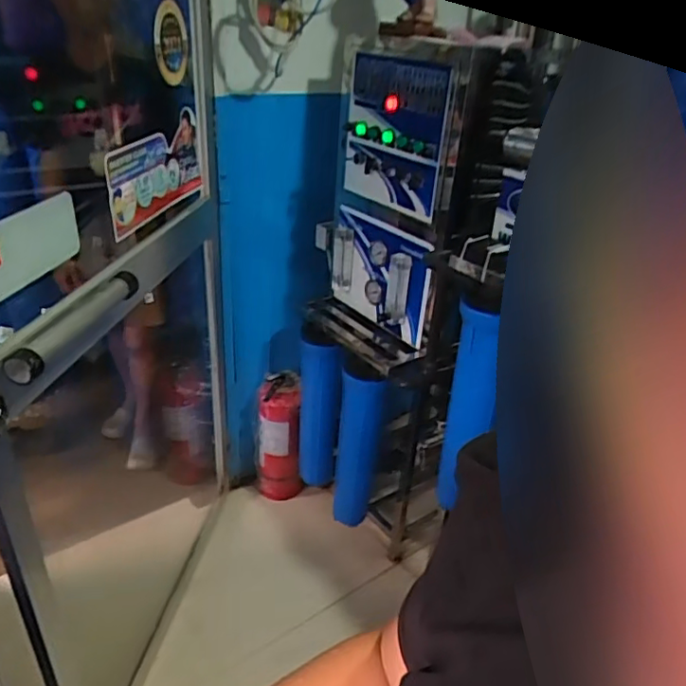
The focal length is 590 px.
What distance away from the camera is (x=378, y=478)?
1.972m

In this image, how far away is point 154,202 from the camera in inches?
44.83

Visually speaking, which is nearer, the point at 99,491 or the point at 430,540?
the point at 430,540

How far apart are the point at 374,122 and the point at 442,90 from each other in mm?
229

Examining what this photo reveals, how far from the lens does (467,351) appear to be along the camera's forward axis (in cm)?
118.8

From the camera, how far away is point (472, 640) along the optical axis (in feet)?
0.766

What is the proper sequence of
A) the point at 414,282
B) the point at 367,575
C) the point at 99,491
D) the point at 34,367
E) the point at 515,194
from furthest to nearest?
the point at 99,491 > the point at 367,575 > the point at 414,282 > the point at 515,194 > the point at 34,367

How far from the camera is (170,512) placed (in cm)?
183.0

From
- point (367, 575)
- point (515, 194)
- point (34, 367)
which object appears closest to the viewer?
point (34, 367)

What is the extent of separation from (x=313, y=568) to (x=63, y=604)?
0.668 meters

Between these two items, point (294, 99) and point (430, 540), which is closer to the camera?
point (294, 99)

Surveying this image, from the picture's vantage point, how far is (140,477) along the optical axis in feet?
7.067

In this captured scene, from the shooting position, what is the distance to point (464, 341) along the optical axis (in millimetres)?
1196

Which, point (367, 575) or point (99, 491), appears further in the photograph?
point (99, 491)

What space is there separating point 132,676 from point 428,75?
1554mm

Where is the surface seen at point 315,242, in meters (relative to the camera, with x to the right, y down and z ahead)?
(-0.078, -0.283, 1.650)

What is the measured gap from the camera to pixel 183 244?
1.348 m

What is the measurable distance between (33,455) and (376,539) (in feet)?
3.988

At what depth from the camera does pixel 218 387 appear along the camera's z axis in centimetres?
172.3

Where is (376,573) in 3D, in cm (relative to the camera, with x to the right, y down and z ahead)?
(9.9, 68.2, 173.9)

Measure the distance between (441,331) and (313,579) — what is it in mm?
843

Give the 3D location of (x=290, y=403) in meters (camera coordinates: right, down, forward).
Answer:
(-0.159, 0.182, 1.779)

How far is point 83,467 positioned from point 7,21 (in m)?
1.507
